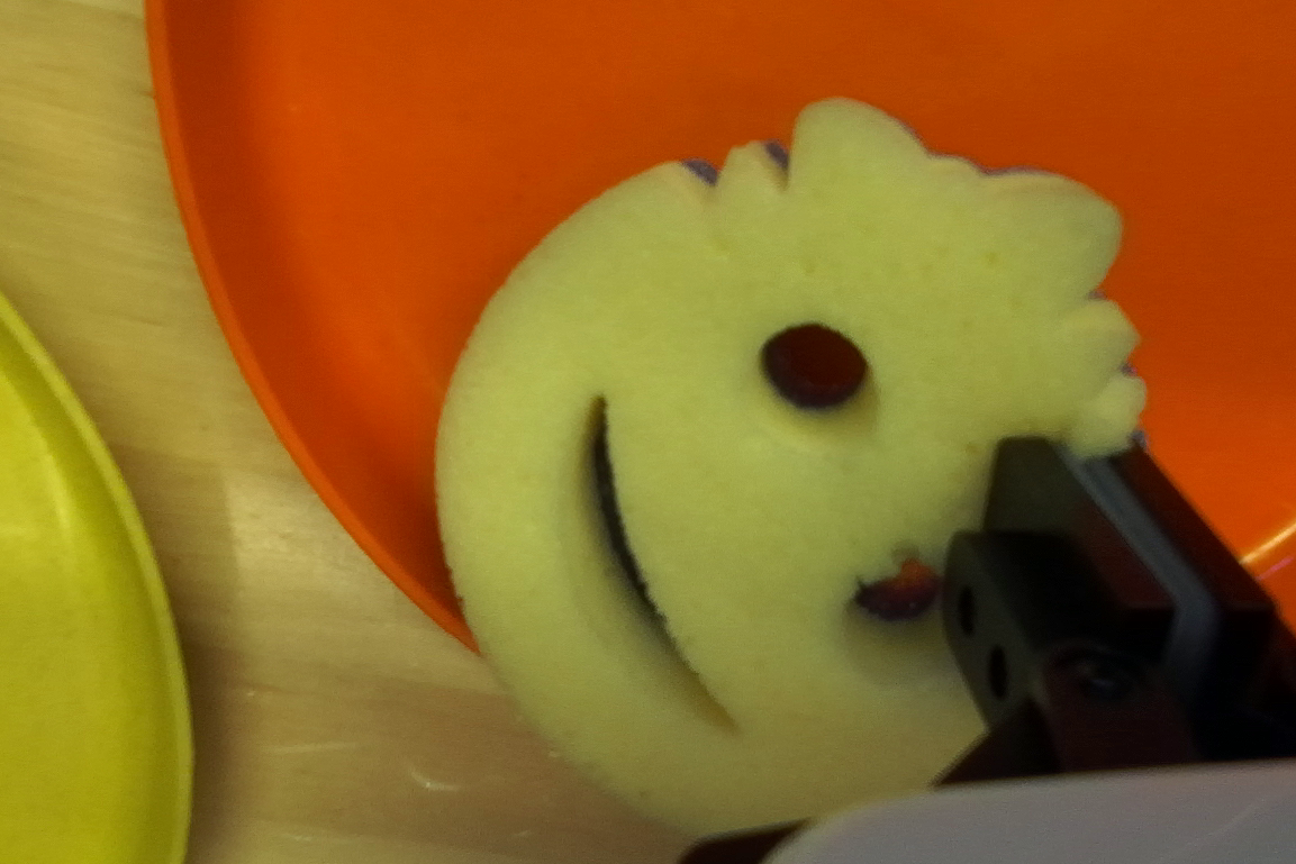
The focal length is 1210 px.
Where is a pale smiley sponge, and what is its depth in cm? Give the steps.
Pixel: (755, 707)
Edges: (598, 782), (923, 147)
Apparent size = √((923 − 598)² + (782 − 147)²) = 713 px
Actual size ≈ 9.9 cm
Depth = focal length × actual size ÷ apparent size = 1210 × 9.9 ÷ 713 = 16.8 cm
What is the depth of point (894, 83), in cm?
20.1
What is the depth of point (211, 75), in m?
0.174
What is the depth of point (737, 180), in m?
0.150
